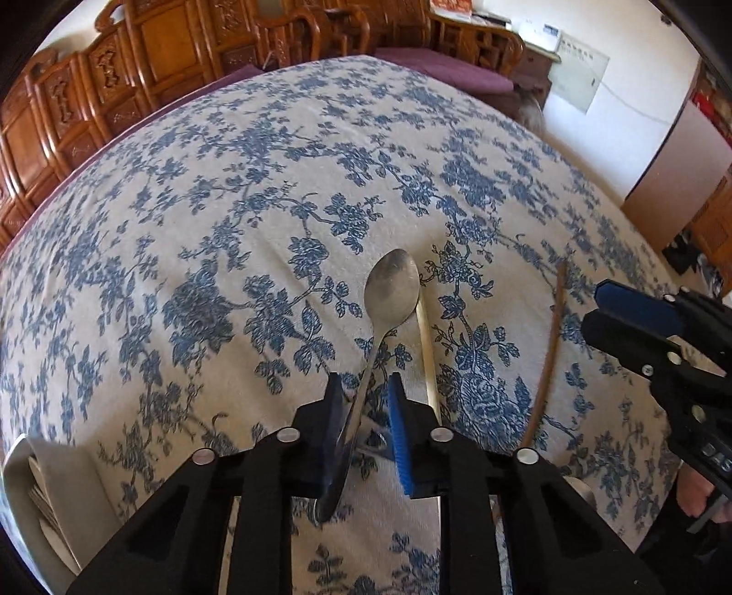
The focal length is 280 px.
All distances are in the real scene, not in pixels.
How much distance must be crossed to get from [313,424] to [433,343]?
8.5 cm

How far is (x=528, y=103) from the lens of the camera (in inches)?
39.86

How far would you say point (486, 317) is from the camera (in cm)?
15.4

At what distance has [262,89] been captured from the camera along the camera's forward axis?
12.29 inches

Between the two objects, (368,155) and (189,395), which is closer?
(189,395)

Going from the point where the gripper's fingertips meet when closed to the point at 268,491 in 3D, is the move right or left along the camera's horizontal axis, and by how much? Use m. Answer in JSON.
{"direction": "left", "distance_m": 0.022}

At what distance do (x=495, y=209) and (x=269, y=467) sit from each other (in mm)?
220

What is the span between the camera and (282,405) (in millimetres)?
129

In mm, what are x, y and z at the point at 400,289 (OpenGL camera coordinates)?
(19, 12, -151)

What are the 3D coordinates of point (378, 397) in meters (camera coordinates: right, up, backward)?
(0.006, -0.042, -0.133)

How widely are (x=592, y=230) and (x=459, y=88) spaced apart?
2.409ft

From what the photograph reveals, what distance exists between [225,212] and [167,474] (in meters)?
0.184

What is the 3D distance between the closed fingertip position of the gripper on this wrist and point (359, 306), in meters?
0.044

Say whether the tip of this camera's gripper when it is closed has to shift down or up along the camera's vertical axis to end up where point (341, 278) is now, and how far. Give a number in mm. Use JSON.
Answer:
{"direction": "up", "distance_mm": 53}

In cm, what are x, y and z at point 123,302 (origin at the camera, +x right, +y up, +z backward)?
(-17.9, 0.7, -15.0)

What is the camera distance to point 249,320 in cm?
14.9

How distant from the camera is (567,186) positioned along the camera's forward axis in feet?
0.741

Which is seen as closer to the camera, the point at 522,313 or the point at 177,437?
the point at 177,437

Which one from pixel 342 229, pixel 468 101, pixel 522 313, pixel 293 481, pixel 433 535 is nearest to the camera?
pixel 293 481

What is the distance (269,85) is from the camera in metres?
0.321

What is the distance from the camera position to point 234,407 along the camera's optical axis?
5.01 inches

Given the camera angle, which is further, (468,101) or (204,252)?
(468,101)

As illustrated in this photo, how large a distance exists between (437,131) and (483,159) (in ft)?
0.200

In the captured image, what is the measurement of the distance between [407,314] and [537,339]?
0.275 ft

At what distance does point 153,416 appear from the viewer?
12.0 cm

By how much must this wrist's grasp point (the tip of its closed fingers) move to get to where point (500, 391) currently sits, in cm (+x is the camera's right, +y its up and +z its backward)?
(7.2, -0.8, -0.4)

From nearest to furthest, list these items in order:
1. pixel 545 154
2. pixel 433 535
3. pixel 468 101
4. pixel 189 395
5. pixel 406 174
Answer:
1. pixel 433 535
2. pixel 189 395
3. pixel 406 174
4. pixel 545 154
5. pixel 468 101
